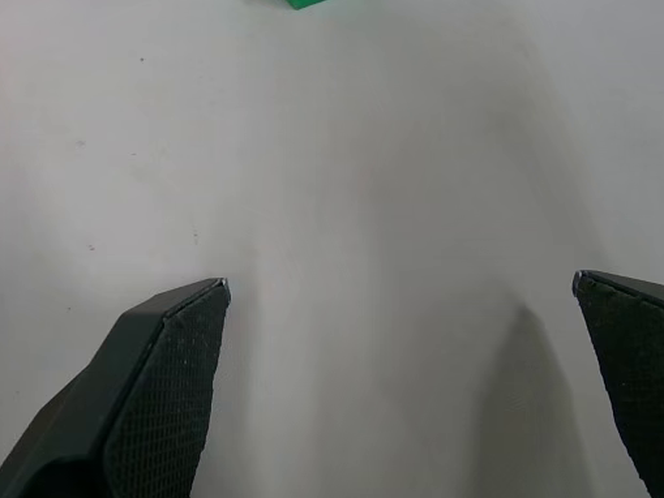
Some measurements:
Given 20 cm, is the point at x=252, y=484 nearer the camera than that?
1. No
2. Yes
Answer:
2. Yes
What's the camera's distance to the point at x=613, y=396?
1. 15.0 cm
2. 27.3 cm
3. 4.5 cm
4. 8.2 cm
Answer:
4. 8.2 cm
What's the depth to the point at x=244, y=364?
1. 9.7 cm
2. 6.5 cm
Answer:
1. 9.7 cm
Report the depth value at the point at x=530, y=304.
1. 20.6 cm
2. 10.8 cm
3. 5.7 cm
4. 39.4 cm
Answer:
2. 10.8 cm
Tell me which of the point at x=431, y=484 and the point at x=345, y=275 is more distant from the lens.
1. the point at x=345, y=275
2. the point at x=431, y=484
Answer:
1. the point at x=345, y=275
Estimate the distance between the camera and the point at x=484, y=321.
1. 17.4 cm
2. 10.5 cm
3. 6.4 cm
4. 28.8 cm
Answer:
2. 10.5 cm
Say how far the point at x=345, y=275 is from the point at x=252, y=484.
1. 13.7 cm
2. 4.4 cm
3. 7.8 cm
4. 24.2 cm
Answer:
2. 4.4 cm
